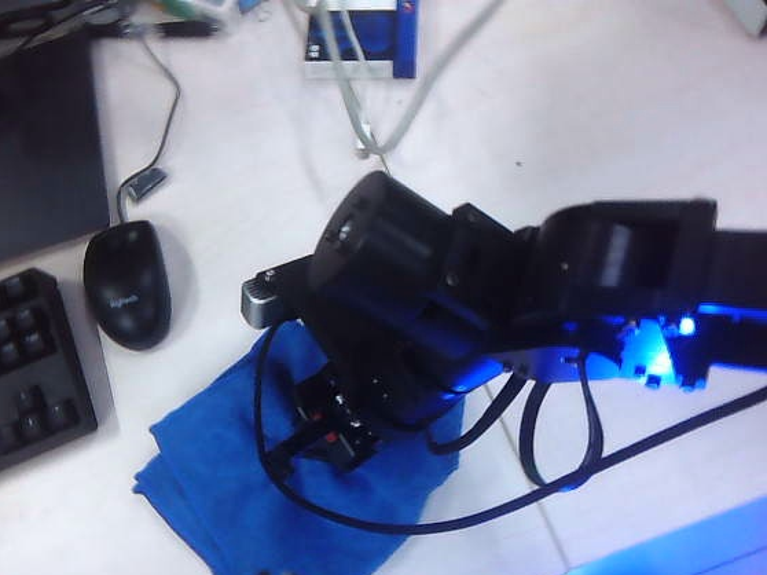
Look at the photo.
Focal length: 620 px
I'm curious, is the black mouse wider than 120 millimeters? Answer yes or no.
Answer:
No
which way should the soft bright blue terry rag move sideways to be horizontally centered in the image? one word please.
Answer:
Right
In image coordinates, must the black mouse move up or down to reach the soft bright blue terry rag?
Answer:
Down
